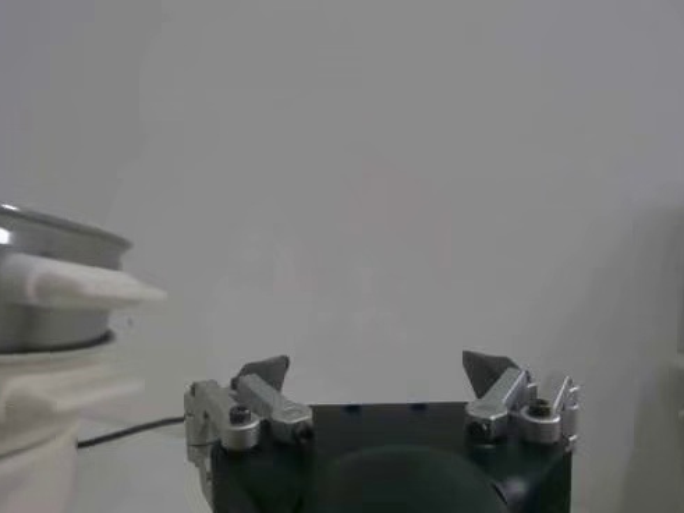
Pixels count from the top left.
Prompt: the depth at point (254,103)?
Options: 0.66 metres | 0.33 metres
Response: 0.66 metres

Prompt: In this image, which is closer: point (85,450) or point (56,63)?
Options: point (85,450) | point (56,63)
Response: point (85,450)

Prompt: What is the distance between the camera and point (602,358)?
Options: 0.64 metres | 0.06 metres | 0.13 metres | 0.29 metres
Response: 0.64 metres

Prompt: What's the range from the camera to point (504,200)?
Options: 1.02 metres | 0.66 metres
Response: 0.66 metres

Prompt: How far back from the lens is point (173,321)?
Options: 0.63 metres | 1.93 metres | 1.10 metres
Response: 0.63 metres

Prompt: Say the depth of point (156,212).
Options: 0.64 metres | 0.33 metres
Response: 0.64 metres

